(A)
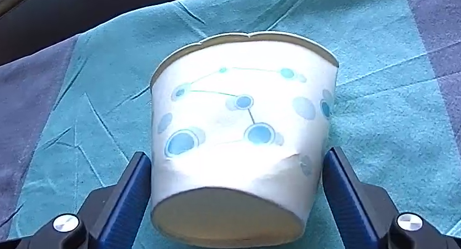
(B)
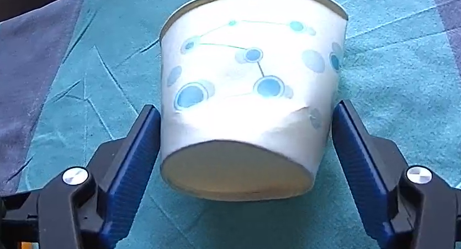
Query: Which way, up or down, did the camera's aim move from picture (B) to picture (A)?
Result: up
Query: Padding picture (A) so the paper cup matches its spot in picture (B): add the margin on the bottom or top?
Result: bottom
